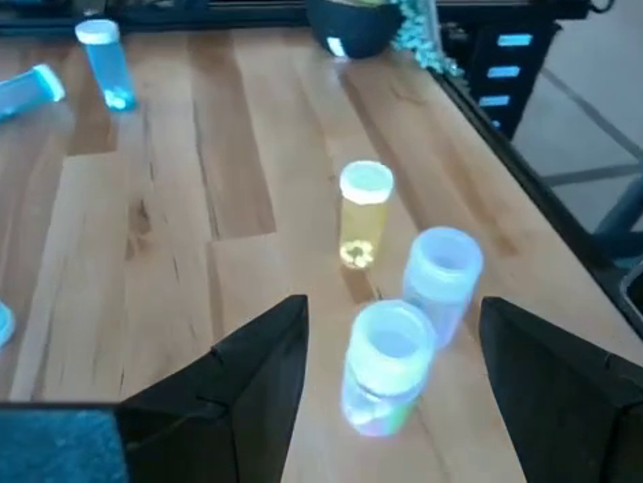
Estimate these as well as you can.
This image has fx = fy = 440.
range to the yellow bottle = 8.8 inches.
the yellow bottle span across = 0.9 inches.
